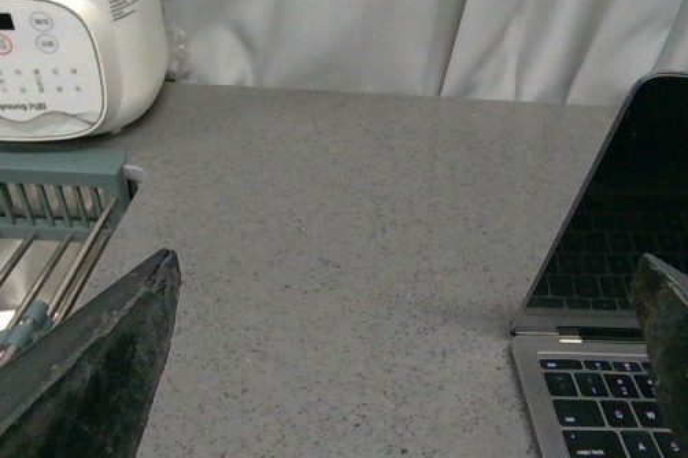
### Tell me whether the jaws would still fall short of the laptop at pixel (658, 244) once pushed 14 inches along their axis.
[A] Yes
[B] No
[B] No

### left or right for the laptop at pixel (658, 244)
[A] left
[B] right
[B] right

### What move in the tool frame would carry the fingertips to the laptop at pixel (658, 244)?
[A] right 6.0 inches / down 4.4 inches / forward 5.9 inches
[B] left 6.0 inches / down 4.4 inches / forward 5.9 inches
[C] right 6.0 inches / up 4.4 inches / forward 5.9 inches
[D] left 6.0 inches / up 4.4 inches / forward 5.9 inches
[A] right 6.0 inches / down 4.4 inches / forward 5.9 inches

